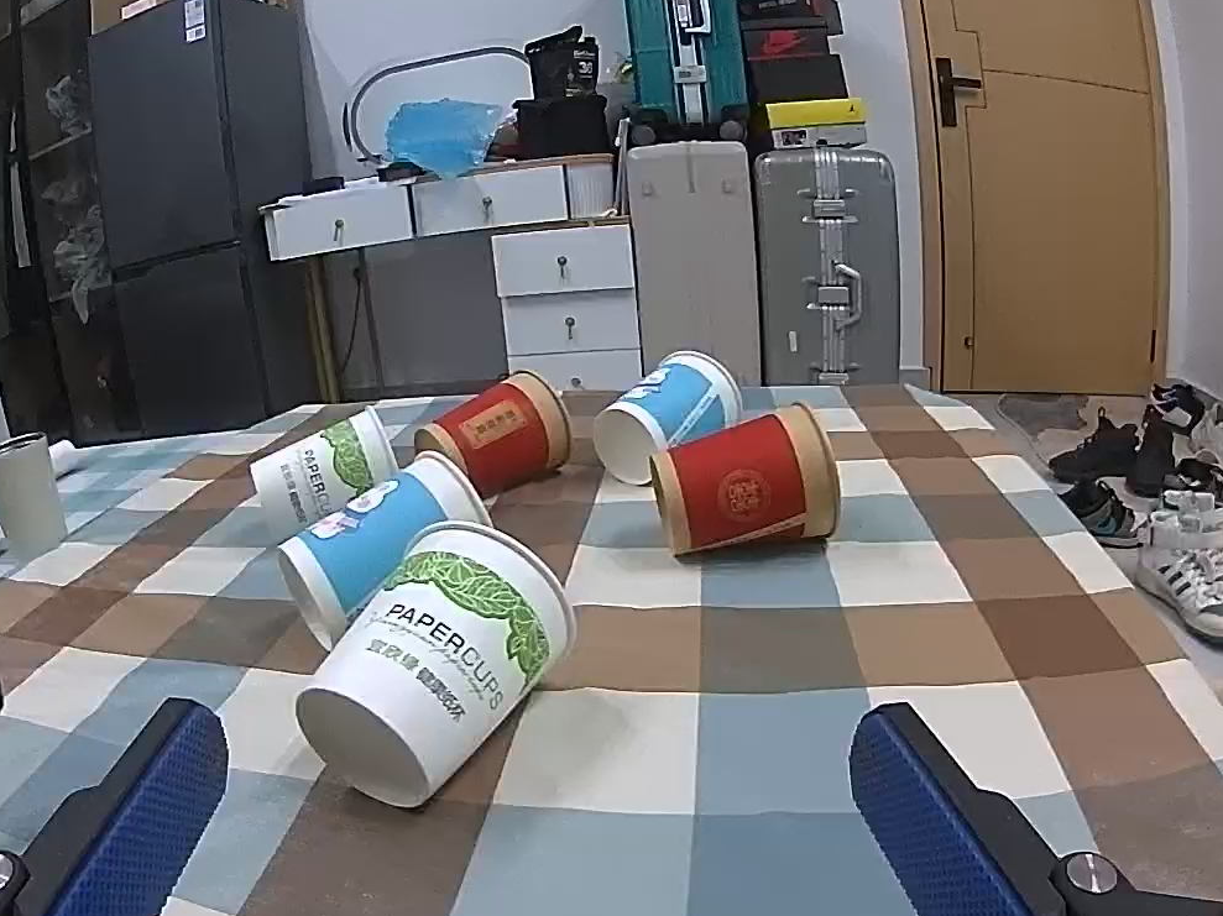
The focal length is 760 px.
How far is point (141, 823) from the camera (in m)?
0.08
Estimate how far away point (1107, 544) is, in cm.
116.9
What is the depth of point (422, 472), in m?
0.33
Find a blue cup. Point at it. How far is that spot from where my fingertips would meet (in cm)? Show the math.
Where the fingertips would meet: pixel (542, 710), depth ≈ 12.9 cm
Blue cup: pixel (691, 398), depth ≈ 47.0 cm
Forward = object depth − fingertip depth = 47.0 − 12.9 = 34.1 cm
Right of the fingertips ≈ 9.7 cm
Down from the fingertips ≈ -10.1 cm
Distance = √(forward² + right² + down²) = √(34.1² + 9.7² + (-10.1)²) = 36.9 cm
